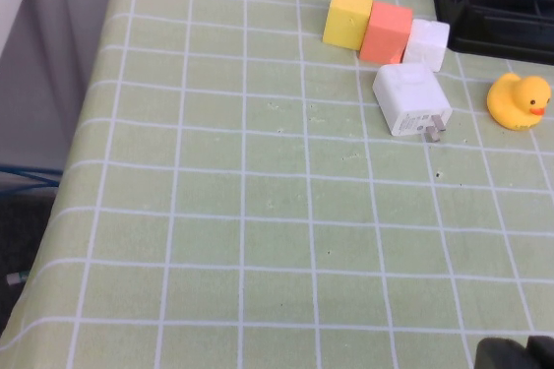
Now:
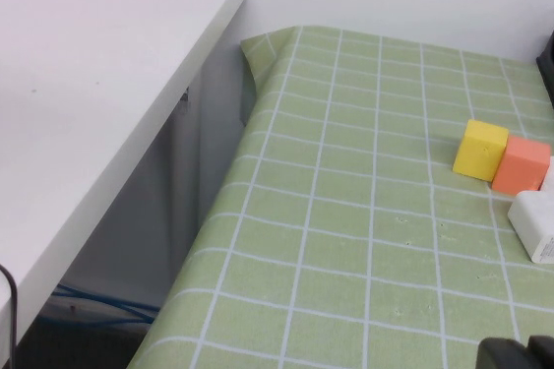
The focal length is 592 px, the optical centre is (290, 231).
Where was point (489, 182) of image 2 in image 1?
[357, 51]
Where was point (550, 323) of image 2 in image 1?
[404, 195]
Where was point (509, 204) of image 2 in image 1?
[374, 75]
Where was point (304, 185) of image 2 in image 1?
[174, 76]
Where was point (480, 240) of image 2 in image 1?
[347, 118]
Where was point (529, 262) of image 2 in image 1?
[390, 136]
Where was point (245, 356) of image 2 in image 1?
[132, 268]
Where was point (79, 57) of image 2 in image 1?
out of view
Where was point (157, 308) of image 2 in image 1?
[62, 173]
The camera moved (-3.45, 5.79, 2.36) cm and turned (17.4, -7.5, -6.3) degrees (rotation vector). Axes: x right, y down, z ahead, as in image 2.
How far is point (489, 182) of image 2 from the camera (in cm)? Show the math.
Same point in image 1: (357, 51)
Lens distortion: small
With the camera's turn undone = (357, 51) rotated by (-17.4, 7.5, 6.3) degrees = (442, 246)
Disparity in y = 246 - 182 = 64 px
Pixels from centre = 246 - 231 = 15 px
Depth = (focal length × move down - pixels from centre × move ahead) / disparity = (592 × 5.79 - 15 × 2.36) / 64 = (3427.68 - 35.4) / 64 = 3392.28 / 64 = 53.0 cm
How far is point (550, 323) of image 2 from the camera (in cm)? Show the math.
Same point in image 1: (404, 195)
Lens distortion: small
With the camera's turn undone = (404, 195) rotated by (-17.4, 7.5, 6.3) degrees = (486, 398)
Disparity in y = 398 - 323 = 75 px
Pixels from centre = 398 - 231 = 167 px
Depth = (focal length × move down - pixels from centre × move ahead) / disparity = (592 × 5.79 - 167 × 2.36) / 75 = (3427.68 - 394.12) / 75 = 3033.56 / 75 = 40.4 cm
